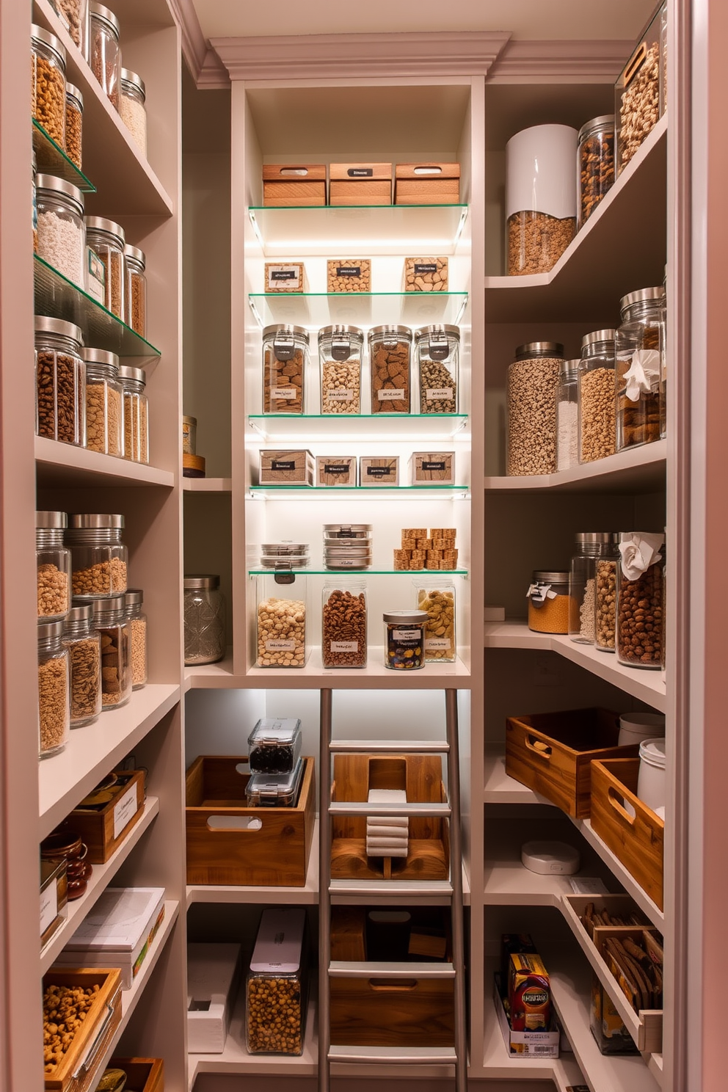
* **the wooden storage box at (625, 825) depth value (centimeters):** 132.1
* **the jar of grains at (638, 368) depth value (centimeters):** 122.9
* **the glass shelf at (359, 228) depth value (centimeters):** 189.7
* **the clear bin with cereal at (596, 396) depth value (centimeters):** 147.7
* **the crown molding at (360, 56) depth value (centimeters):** 170.7
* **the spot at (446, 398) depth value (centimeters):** 181.3
